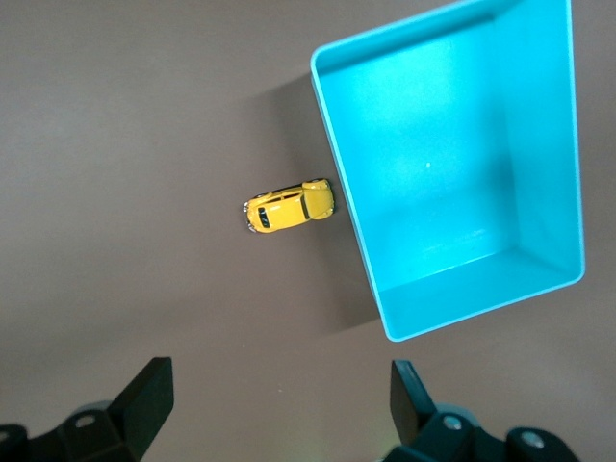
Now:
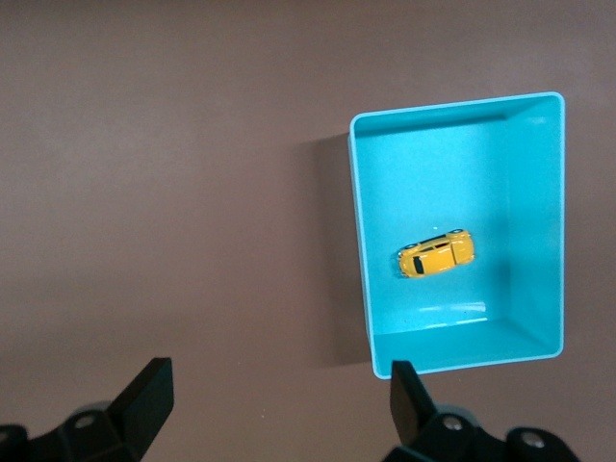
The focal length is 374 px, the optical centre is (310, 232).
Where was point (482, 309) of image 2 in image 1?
[489, 241]
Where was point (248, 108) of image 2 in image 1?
[186, 64]
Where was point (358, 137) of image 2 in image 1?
[322, 75]
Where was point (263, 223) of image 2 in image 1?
[234, 196]
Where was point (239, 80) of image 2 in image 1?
[166, 31]
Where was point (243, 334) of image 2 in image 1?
[241, 317]
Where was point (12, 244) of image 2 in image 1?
out of view
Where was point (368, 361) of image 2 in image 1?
[377, 319]
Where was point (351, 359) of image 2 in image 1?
[360, 319]
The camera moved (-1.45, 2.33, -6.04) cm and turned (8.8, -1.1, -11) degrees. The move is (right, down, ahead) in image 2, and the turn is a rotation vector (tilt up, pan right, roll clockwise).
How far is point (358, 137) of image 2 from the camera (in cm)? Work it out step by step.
In image 1: (322, 75)
Lens distortion: small
With the camera's turn undone = (322, 75) rotated by (-8.8, 1.1, 11) degrees = (351, 144)
Disparity in x = 351 - 358 = -7 px, too small to triangulate
Estimated depth ~ 51.1 cm
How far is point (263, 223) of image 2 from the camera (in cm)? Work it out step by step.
In image 1: (234, 196)
Lens distortion: small
With the camera's turn undone = (234, 196) rotated by (-8.8, 1.1, 11) degrees = (245, 240)
Disparity in x = 245 - 263 = -18 px
Pixels from centre = 245 - 310 = -65 px
Depth = (focal length * move right - pixels from centre * move ahead) / disparity = (374 * (-1.45) - (-65) * (-6.04)) / (-18) = (-542.3 - 392.6) / (-18) = -934.9 / (-18) = 51.9 cm
